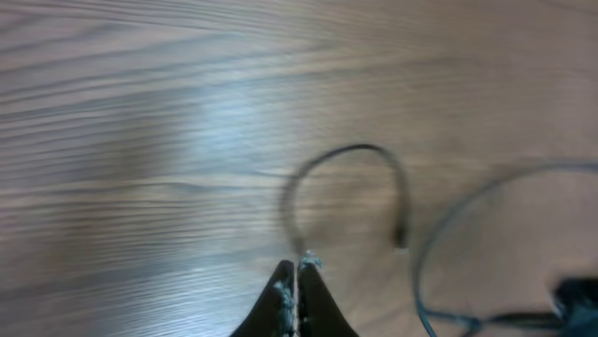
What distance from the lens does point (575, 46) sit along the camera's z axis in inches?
17.27

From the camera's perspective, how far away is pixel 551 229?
0.453 metres

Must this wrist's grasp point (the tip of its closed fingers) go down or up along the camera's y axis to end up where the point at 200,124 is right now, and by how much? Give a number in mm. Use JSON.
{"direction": "up", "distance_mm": 71}

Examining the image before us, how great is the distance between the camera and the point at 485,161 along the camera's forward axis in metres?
0.389

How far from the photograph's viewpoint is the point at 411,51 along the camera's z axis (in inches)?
13.10

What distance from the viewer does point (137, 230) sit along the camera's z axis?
9.72 inches

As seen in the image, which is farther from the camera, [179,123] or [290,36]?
[290,36]

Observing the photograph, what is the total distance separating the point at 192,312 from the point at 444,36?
0.393m

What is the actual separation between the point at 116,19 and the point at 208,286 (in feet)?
0.760

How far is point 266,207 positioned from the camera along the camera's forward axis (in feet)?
0.938

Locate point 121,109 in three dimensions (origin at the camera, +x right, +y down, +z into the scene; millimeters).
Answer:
(-140, -46, 236)

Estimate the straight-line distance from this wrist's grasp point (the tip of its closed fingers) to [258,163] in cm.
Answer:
19.2

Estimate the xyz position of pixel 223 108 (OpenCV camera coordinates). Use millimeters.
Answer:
(-67, -53, 264)

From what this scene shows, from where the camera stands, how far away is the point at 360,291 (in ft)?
1.094

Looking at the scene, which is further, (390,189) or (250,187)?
(390,189)

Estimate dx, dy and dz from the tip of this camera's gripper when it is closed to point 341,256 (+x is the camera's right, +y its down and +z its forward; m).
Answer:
(0.045, 0.059, 0.226)

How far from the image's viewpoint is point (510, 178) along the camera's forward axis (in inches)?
16.15

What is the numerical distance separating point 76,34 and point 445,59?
0.359 m

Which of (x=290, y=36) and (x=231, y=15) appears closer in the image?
(x=231, y=15)

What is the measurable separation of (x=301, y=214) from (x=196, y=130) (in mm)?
125

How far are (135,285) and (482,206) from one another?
0.405 meters

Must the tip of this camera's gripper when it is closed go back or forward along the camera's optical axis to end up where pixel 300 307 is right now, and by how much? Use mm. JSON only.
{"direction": "back", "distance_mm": 30}

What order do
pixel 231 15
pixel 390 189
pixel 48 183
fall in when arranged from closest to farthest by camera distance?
pixel 48 183 → pixel 231 15 → pixel 390 189

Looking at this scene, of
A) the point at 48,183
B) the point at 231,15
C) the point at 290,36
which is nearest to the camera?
the point at 48,183

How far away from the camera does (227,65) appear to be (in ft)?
0.861

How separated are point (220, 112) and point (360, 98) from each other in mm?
143

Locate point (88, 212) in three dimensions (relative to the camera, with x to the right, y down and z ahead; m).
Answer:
(-0.164, 0.034, 0.233)
